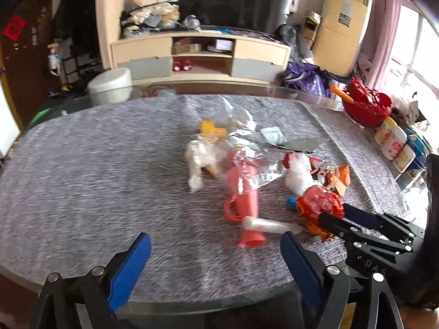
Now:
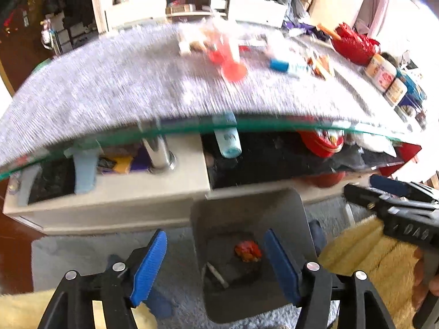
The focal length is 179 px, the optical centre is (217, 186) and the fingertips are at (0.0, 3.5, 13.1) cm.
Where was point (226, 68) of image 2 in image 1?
[244, 233]
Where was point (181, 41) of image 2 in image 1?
[192, 176]
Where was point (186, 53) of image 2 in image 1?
[198, 190]
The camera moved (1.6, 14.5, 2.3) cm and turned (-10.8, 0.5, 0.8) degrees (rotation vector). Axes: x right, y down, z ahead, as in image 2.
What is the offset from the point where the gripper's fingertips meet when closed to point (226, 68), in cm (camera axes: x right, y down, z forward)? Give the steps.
Match in image 1: (244, 233)
Lens distortion: too large to triangulate
Depth by eye ≈ 15.5 cm
Right of the camera ≈ 0.9 cm
Down from the camera ≈ -12.1 cm
From the fingertips = (right, down, depth) − fingertips = (0.9, -12.1, 15.5) − (0.0, 3.5, 13.1) = (0.9, -15.6, 2.4) cm
Between the fingers? no
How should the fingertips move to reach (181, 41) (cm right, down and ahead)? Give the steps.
Match in image 1: (192, 176)
Lens distortion: too large to triangulate
Depth by eye ≈ 18.6 cm
Right of the camera ≈ -5.1 cm
Down from the camera ≈ -20.4 cm
From the fingertips = (right, down, depth) − fingertips = (-5.1, -20.4, 18.6) − (0.0, 3.5, 13.1) = (-5.1, -23.9, 5.5) cm
Between the fingers? no
